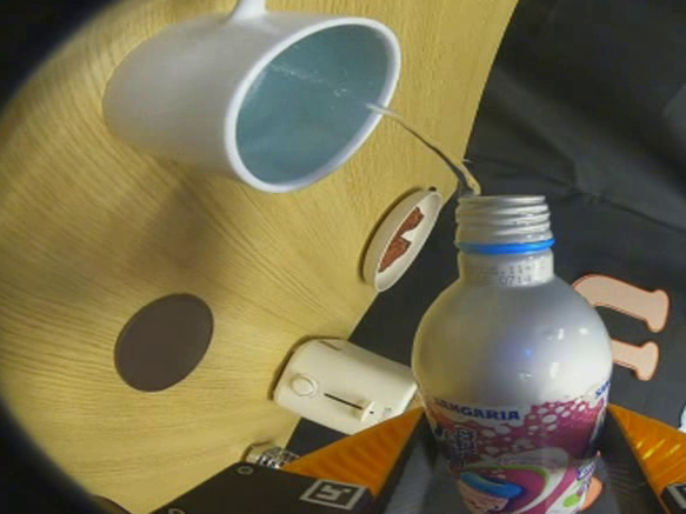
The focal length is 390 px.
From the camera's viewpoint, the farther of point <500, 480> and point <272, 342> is point <272, 342>.
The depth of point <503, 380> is 91 mm.
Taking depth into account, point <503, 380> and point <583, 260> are 828 mm apart.
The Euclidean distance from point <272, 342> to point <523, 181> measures 728 mm.
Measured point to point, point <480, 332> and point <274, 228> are 241 mm apart.
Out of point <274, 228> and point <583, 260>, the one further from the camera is point <583, 260>.
